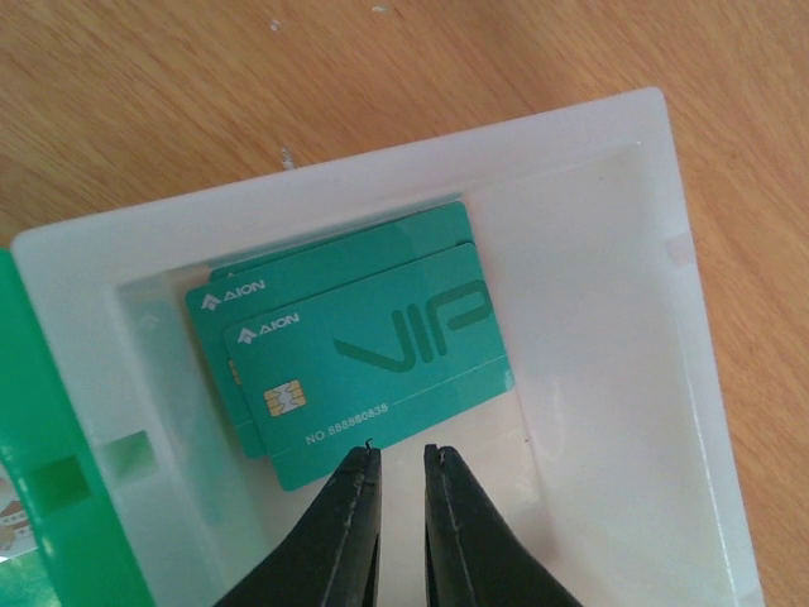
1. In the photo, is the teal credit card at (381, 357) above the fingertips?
yes
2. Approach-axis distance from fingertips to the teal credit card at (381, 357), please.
6.5 cm
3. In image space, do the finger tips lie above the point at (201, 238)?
no
